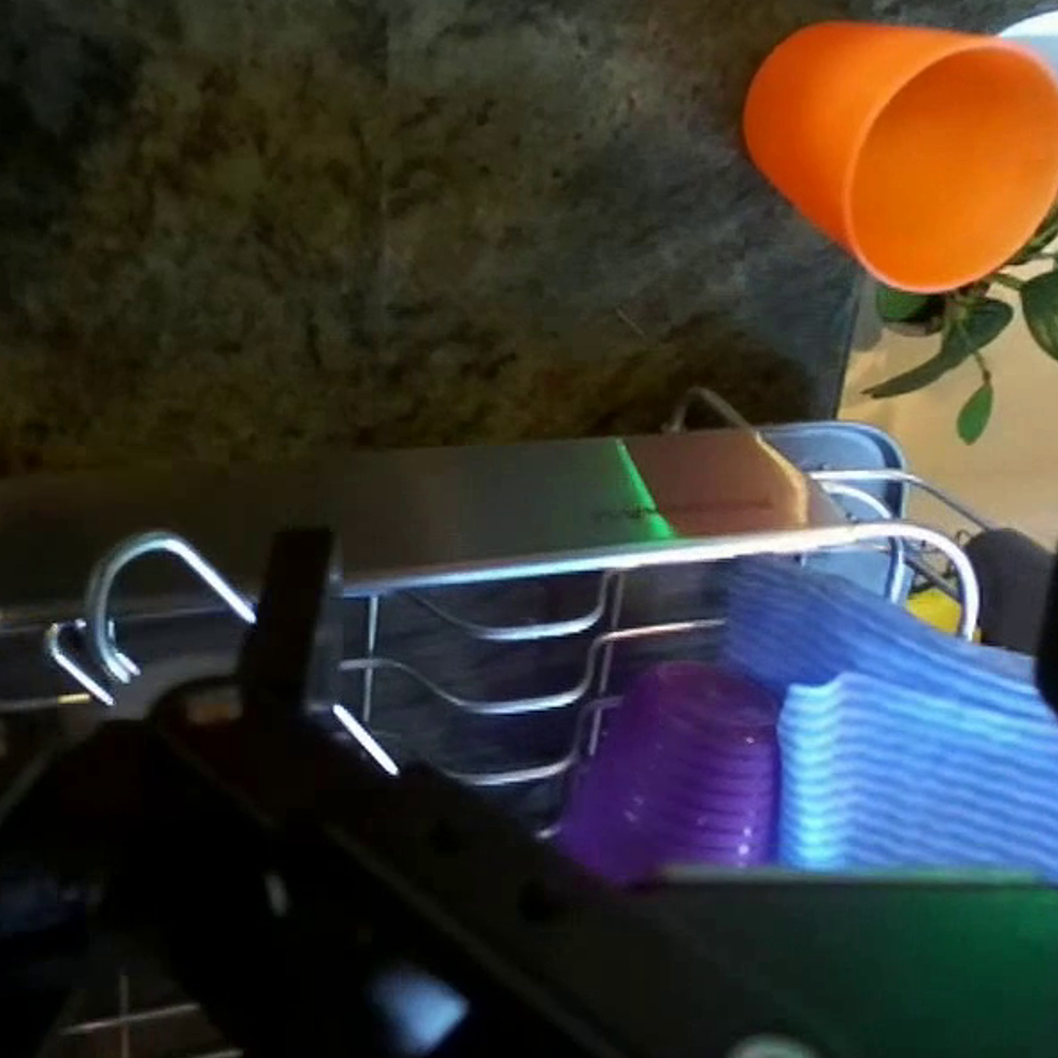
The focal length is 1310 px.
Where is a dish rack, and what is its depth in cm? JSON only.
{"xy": [505, 622], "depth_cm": 45.2}
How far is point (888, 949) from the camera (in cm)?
8.8
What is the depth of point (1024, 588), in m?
0.428
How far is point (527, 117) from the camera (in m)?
0.427
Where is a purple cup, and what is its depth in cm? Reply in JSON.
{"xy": [672, 804], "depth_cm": 44.3}
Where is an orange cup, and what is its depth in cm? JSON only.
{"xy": [926, 178], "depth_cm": 42.8}
